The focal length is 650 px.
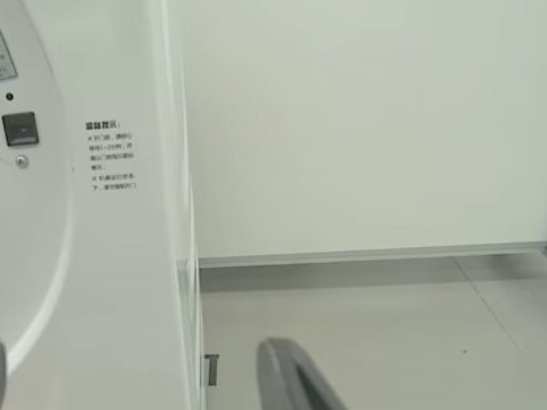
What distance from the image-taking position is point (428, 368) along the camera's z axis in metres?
0.885

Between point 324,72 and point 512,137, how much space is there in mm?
275

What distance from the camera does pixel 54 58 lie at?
347 mm

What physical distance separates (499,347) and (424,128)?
0.312 meters

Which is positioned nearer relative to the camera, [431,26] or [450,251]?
[431,26]

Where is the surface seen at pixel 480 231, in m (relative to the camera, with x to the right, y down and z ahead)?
(0.296, 0.045, 1.063)

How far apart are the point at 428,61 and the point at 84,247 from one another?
0.668m

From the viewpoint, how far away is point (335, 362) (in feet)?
2.927

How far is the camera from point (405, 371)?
0.878m

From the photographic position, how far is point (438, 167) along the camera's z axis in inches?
39.79

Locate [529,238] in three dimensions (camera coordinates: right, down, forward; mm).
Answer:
(366, 56, 1075)

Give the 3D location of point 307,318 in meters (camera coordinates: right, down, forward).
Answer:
(0.049, 0.172, 1.001)

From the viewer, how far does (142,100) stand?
1.189ft

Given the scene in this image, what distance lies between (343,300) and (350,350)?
138 mm

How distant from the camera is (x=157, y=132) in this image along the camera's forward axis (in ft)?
1.215

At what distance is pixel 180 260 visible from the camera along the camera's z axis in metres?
0.436

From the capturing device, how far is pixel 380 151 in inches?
38.99

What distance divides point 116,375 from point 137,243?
0.102 metres

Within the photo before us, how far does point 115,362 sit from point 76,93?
181 mm
